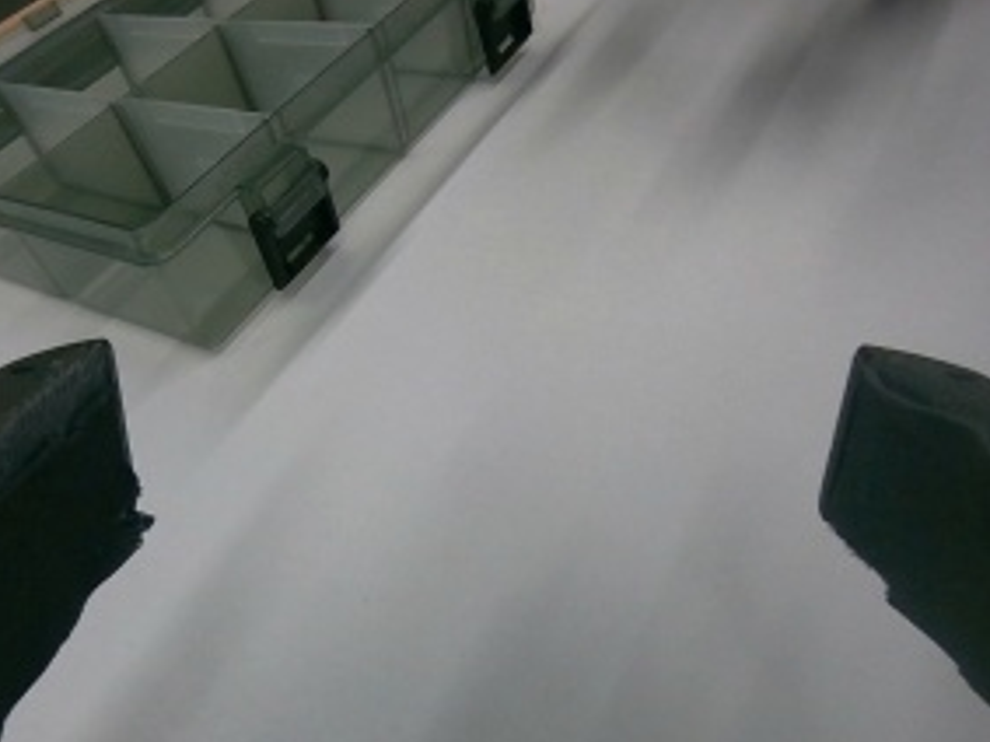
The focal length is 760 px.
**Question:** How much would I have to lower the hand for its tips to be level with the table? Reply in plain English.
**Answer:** I'd estimate 4.4 centimeters.

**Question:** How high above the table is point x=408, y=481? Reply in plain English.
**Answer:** Its height is 0.0 centimeters.

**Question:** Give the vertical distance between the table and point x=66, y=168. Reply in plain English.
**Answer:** Its height is 3.5 centimeters.

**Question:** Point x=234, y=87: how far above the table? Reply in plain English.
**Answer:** It's 2.3 centimeters up.

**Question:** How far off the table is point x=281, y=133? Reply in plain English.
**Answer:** Its height is 3.9 centimeters.

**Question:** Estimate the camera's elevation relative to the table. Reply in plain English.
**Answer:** It's 13.0 centimeters up.

